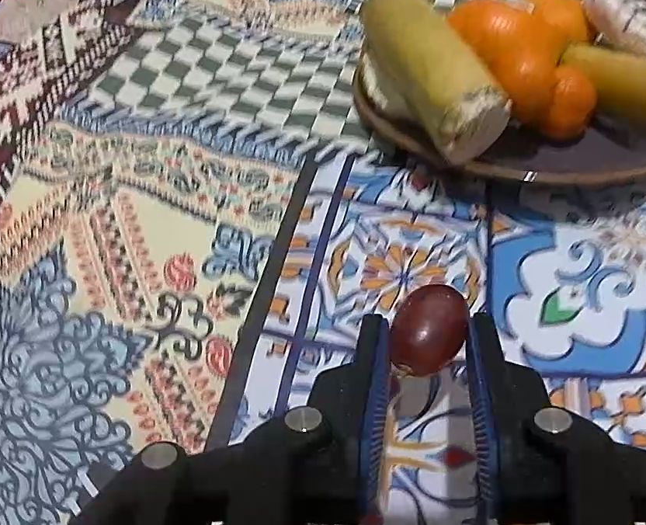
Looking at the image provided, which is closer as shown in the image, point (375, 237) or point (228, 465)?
point (228, 465)

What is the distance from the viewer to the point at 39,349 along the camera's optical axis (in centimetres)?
15.6

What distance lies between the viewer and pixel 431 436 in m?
0.14

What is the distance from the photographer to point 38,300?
0.17 m

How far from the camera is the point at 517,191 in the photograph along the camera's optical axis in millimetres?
202

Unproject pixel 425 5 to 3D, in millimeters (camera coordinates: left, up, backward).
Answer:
(-45, 122, -201)

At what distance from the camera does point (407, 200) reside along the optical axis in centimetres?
20.1

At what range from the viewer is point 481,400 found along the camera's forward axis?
0.290ft

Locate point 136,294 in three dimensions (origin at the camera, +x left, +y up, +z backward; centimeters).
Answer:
(7.2, -1.4, -17.4)

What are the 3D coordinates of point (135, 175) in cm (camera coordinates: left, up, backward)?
(8.5, 3.6, -20.0)

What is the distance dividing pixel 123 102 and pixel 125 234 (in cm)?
9.9

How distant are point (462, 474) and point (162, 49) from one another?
10.71 inches

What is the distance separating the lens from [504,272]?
17.8 centimetres

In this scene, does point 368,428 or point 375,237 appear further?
point 375,237

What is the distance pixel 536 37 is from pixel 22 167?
0.27 meters

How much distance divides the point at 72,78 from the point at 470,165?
0.25m

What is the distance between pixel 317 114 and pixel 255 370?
0.443 feet

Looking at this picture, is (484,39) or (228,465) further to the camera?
(484,39)

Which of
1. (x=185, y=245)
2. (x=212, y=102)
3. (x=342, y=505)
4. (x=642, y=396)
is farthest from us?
(x=212, y=102)

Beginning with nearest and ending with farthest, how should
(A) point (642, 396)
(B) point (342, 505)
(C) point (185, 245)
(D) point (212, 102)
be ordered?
(B) point (342, 505) < (A) point (642, 396) < (C) point (185, 245) < (D) point (212, 102)

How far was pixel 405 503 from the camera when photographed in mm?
131

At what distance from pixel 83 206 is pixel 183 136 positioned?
60 millimetres

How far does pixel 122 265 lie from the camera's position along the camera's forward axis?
178 mm
